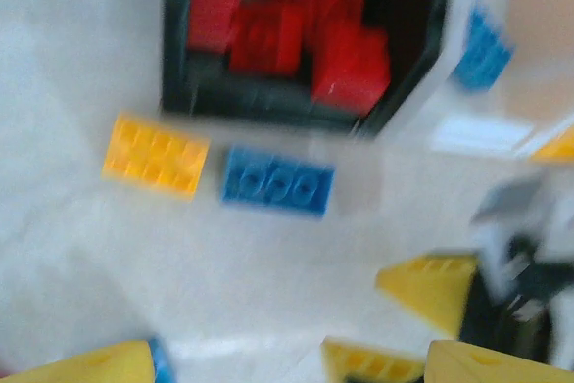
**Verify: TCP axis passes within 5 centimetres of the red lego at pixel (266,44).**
no

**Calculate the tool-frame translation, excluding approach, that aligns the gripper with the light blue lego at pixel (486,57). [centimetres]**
Shift 12.9 centimetres right and 5.6 centimetres up.

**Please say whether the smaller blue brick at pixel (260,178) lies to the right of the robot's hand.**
no

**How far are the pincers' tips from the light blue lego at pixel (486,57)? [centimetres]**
I estimate 24.2 centimetres.

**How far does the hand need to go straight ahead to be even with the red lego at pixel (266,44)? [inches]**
Looks like 5.7 inches.

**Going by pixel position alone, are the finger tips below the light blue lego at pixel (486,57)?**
Yes.

